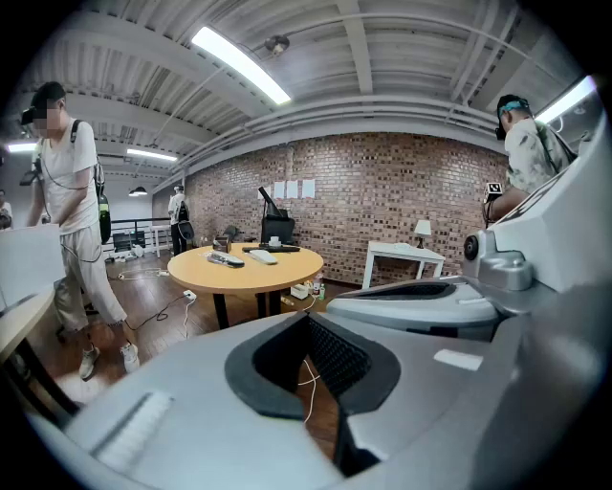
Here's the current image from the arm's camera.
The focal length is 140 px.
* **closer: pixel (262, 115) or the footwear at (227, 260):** The footwear at (227, 260).
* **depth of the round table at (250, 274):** 0.62 m.
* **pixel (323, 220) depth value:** 2.18 m.
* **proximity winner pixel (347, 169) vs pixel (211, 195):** Pixel (347, 169).
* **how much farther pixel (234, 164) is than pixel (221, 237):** 1.81 m.
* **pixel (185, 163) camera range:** 3.10 m.
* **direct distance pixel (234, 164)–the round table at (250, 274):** 3.15 m.
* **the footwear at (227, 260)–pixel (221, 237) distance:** 0.38 m.
